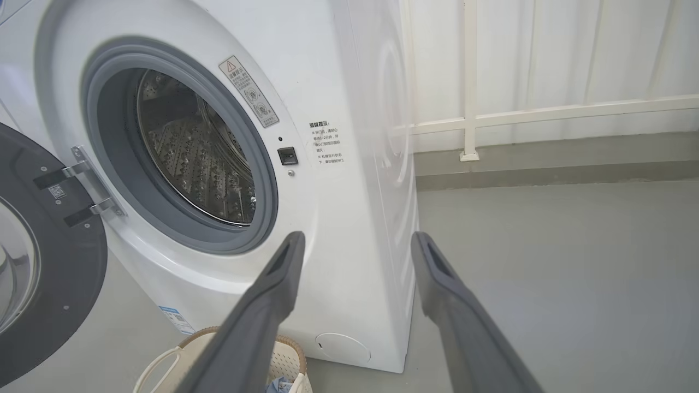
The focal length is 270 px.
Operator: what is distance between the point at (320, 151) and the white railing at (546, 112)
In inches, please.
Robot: 36
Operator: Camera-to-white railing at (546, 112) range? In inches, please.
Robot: 33
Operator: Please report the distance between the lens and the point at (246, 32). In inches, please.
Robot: 9
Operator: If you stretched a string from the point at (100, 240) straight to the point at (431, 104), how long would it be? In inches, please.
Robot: 38
